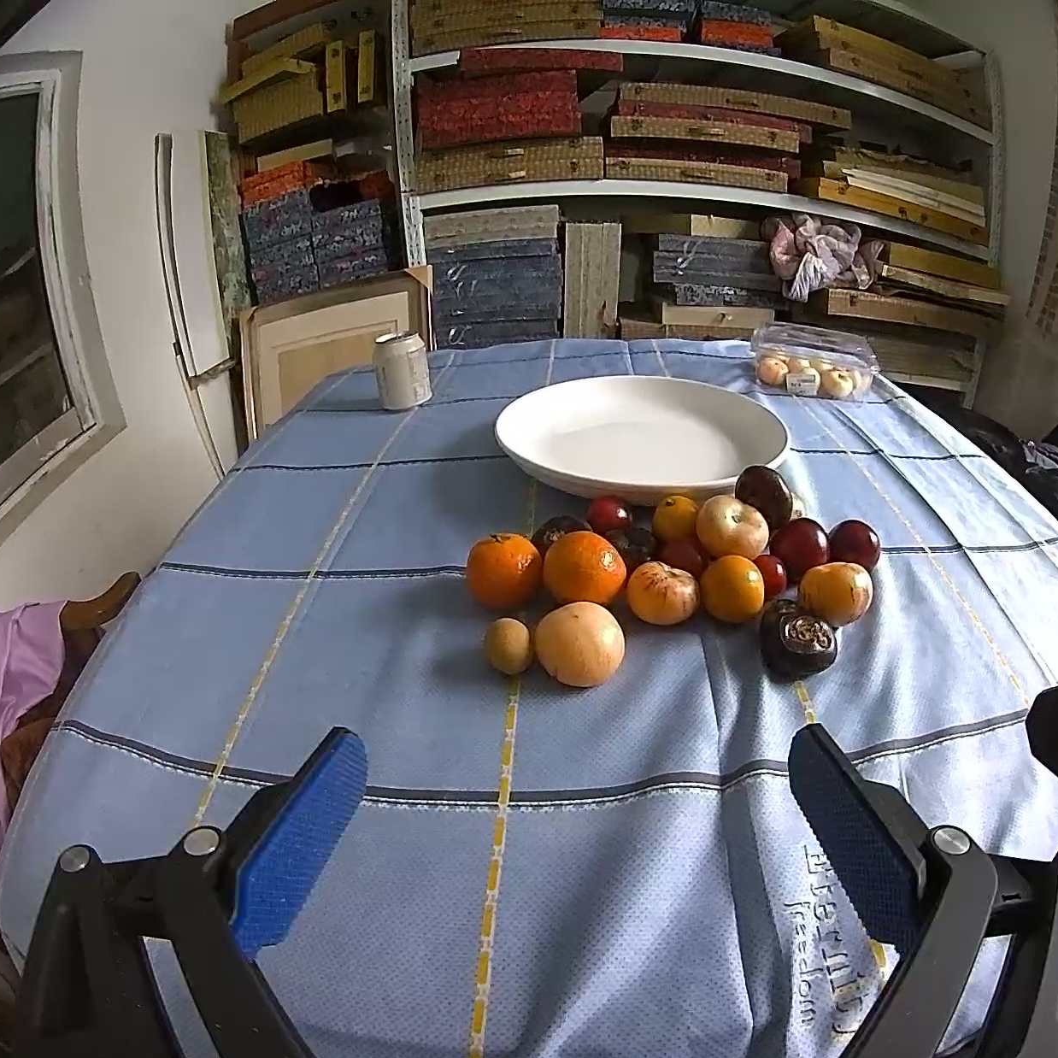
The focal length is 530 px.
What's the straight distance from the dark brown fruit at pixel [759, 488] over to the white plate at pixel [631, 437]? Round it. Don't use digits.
nineteen centimetres
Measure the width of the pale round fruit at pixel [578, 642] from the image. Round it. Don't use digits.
four centimetres
